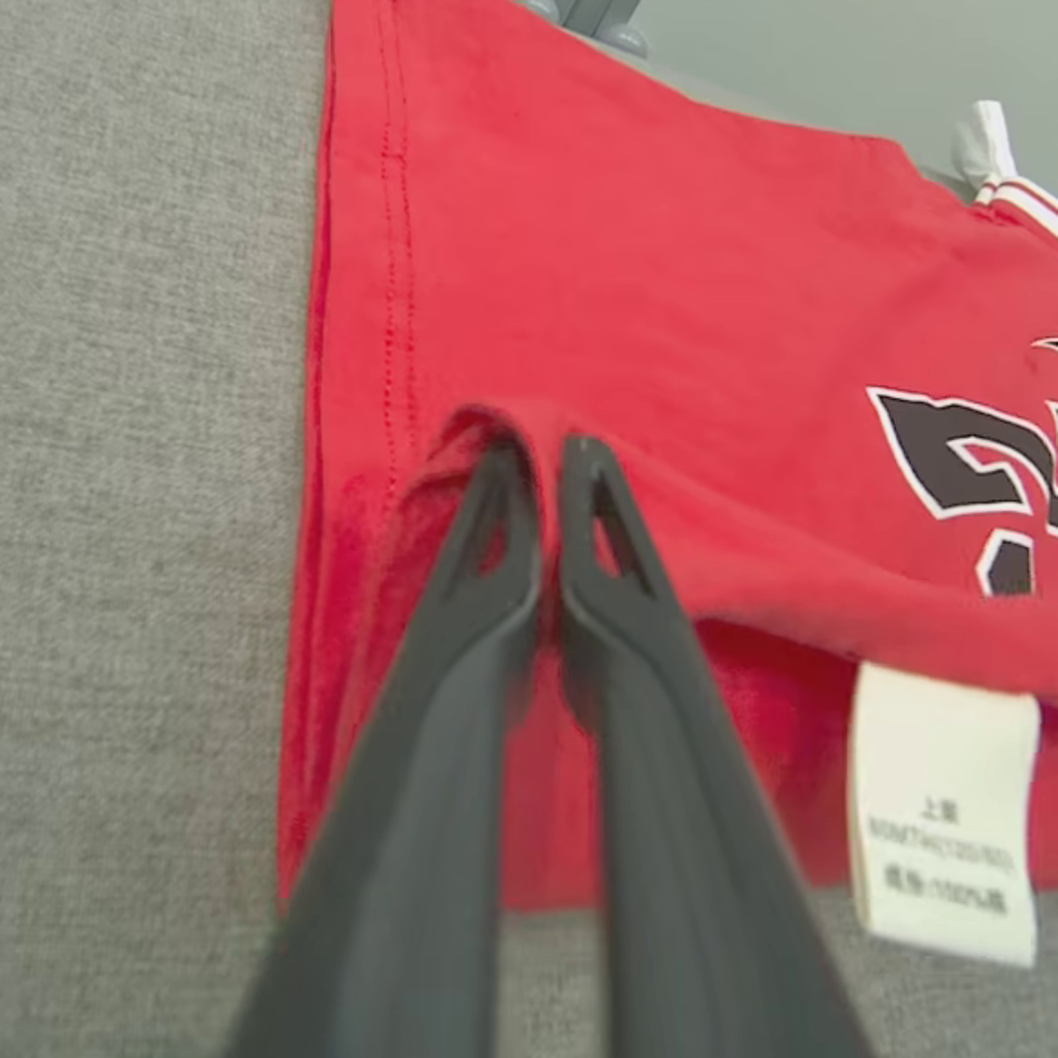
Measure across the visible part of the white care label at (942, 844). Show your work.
Real size ≈ 3.3 cm
Endpoints: (941, 952), (944, 681)
Size in the image = √((944 - 941)² + (952 - 681)²) = 271 px
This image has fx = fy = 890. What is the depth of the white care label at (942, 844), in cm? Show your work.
Distance = focal length × real size / size in the image = 890 × 3.3 / 271 = 10.8 cm
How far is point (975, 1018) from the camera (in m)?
0.146
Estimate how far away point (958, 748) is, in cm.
11.4
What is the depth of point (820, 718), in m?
0.147
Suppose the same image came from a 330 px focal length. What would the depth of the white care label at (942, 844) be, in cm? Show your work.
Distance = focal length × real size / size in the image = 330 × 3.3 / 271 = 4.0 cm
